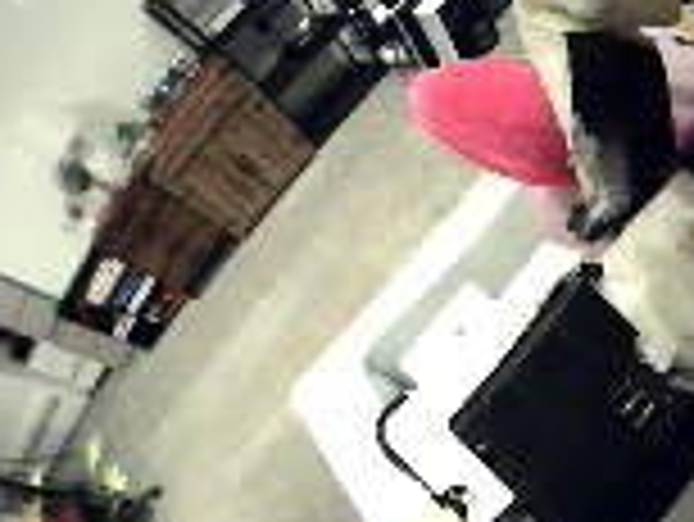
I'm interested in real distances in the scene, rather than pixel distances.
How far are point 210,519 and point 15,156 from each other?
2.442m

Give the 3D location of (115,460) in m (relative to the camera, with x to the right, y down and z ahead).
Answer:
(-1.747, 1.513, 1.947)

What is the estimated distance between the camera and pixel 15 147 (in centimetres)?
145.5

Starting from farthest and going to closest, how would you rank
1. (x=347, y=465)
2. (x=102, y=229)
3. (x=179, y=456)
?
(x=102, y=229)
(x=179, y=456)
(x=347, y=465)

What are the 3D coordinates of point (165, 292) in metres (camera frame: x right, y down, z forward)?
(-1.377, 0.211, 2.381)

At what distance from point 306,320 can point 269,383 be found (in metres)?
0.373

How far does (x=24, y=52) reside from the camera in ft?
4.258

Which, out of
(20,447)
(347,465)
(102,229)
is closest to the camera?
(347,465)

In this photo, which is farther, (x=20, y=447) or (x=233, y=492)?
(x=20, y=447)

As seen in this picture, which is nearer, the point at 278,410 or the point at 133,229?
the point at 278,410

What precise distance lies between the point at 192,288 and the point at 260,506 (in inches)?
65.08

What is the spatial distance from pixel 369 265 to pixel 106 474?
8.345 ft

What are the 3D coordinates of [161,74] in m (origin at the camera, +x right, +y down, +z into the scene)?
(-1.106, -1.249, 1.886)

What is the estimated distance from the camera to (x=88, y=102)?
166.4 centimetres

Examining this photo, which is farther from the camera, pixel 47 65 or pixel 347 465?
pixel 47 65

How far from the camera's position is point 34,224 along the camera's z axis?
65.76 inches

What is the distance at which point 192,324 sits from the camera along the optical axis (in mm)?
2233

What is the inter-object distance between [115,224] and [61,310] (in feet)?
2.723

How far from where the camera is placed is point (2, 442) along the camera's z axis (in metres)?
1.893

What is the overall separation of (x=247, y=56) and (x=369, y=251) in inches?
65.04

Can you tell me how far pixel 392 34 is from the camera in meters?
2.280

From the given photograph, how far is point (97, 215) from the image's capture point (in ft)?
6.259

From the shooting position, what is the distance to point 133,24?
1657 mm
